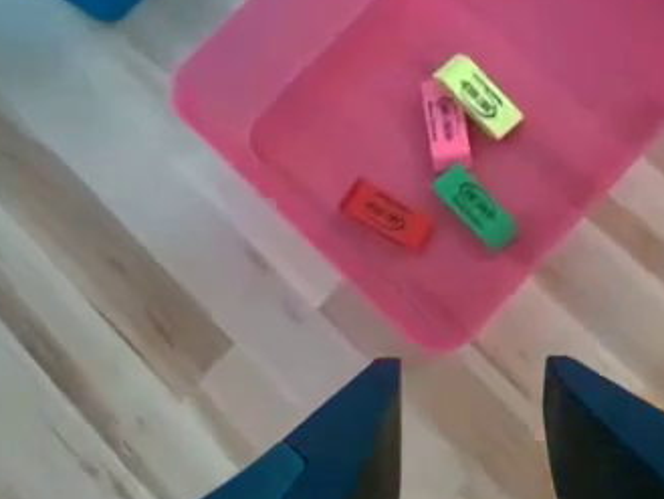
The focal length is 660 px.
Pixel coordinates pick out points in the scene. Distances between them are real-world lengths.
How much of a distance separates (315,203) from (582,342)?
16.0 cm

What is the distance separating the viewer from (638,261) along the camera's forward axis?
1.053 feet

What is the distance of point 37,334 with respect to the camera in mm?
388

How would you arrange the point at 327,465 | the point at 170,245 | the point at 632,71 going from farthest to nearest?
the point at 170,245 → the point at 632,71 → the point at 327,465

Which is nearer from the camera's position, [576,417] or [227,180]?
[576,417]

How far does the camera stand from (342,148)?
1.205ft

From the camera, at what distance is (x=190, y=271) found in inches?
14.75

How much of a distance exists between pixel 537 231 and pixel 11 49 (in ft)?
1.092

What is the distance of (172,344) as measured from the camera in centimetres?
36.9

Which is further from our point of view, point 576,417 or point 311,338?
point 311,338

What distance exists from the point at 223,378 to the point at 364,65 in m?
0.189

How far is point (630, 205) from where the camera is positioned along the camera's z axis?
32.7 cm

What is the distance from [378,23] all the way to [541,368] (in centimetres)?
21.2

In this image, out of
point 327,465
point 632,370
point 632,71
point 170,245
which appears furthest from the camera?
point 170,245

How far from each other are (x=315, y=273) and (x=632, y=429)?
28.9 cm

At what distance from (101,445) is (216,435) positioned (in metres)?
0.065

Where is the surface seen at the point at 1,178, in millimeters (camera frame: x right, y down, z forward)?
(-192, -41, 412)

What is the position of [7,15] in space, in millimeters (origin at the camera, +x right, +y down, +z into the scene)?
(-196, -142, 431)

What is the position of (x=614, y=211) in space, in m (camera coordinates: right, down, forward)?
(0.148, -0.020, 0.328)

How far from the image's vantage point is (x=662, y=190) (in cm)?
32.4

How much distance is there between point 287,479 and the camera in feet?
0.215

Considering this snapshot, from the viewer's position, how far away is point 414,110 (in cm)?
36.2

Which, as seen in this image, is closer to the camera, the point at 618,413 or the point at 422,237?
the point at 618,413
